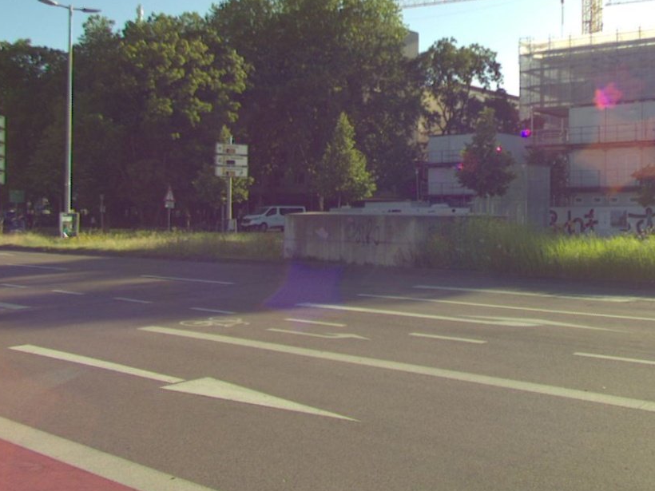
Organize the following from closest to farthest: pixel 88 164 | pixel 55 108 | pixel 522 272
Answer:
pixel 522 272 < pixel 88 164 < pixel 55 108

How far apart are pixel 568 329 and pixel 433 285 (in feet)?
17.3

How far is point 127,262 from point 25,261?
3.60m

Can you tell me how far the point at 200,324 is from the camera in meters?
10.2

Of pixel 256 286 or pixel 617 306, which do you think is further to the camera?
pixel 256 286

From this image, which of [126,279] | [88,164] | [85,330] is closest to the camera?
[85,330]

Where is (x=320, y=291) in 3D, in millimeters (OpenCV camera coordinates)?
(-105, 746, 13695)

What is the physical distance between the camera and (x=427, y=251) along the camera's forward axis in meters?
16.4

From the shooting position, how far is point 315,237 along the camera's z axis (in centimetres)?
1810

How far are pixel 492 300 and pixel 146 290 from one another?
6.28 metres

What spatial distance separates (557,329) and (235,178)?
3353 cm

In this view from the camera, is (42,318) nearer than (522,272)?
Yes

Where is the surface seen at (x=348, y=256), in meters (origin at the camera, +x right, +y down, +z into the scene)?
(0.47, 0.22, 17.44)

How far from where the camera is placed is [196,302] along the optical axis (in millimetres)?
12387

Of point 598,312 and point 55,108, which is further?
point 55,108

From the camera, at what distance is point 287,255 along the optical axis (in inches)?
735

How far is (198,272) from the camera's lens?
1788 cm

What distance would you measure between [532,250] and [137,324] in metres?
7.49

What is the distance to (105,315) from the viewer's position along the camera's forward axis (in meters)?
11.2

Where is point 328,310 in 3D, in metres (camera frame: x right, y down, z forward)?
(0.03, 0.86, 11.08)

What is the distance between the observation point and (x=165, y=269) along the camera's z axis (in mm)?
19039

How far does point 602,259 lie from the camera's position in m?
13.4

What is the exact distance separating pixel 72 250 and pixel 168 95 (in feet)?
135
